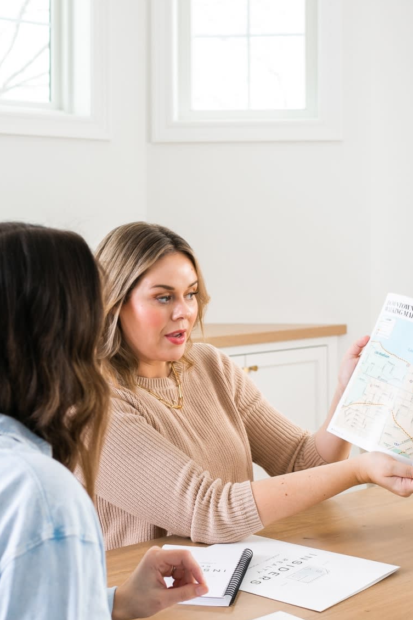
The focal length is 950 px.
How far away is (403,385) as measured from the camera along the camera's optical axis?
152cm

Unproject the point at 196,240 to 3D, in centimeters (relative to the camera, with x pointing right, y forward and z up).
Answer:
(-4, 376, 27)

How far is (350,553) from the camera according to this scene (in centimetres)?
149

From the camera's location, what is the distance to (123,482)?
1686 mm

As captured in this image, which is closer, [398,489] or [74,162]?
[398,489]

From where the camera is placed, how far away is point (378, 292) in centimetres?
372

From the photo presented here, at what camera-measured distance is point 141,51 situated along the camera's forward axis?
12.3 feet

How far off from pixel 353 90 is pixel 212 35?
619 mm

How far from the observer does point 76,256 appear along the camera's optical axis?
86 cm

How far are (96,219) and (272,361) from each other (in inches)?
34.5

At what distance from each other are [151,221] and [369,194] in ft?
2.87

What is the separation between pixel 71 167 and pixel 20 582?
2.96m

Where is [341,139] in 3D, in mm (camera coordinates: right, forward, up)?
(516, 3690, 645)

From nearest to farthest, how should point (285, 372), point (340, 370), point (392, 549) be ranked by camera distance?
point (392, 549) < point (340, 370) < point (285, 372)

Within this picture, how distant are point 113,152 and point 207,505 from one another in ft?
7.64

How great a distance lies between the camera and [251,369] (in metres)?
3.28

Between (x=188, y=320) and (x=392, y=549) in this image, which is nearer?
(x=392, y=549)

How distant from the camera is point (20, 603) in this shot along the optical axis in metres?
0.72

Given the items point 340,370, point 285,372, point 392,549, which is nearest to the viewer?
point 392,549

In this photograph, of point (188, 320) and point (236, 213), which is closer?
point (188, 320)

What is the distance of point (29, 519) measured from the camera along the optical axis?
0.74 metres

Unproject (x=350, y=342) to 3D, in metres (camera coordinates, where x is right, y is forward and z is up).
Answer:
(0.55, 3.65, -0.12)

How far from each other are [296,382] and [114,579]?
214 cm
